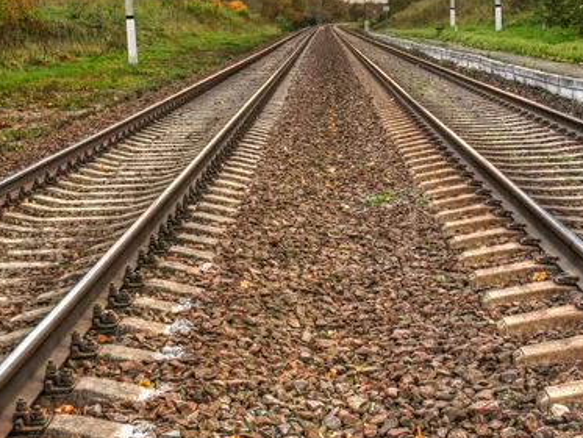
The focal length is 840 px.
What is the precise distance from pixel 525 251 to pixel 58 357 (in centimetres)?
327

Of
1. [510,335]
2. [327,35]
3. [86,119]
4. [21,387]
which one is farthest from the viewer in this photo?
[327,35]

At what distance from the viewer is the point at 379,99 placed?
16.3 metres

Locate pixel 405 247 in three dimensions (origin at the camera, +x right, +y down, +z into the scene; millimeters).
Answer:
(888, 225, 6533)

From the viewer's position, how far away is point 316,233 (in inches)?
277

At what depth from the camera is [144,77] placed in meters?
22.7

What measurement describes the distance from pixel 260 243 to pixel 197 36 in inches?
1611

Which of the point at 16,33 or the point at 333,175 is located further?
the point at 16,33

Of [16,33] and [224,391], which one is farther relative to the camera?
[16,33]

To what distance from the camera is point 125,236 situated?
595cm

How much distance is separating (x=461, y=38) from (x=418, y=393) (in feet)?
119

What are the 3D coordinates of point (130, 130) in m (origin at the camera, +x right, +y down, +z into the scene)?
(-2.36, -1.29, 12.48)

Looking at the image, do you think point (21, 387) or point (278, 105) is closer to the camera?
point (21, 387)

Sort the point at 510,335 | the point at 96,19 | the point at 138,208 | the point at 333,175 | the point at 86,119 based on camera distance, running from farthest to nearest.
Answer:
the point at 96,19 → the point at 86,119 → the point at 333,175 → the point at 138,208 → the point at 510,335

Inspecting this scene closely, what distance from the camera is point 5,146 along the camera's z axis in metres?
11.8

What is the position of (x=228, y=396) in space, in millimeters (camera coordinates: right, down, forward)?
(-307, 871, 4125)

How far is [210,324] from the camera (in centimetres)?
497

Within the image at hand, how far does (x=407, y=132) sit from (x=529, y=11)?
3698cm

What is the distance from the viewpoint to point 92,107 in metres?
16.5

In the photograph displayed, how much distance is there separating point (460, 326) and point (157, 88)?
53.2 ft

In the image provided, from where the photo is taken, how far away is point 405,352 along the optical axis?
4.60m

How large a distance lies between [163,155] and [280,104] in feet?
19.5

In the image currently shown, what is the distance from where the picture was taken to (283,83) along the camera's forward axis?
20.9 metres
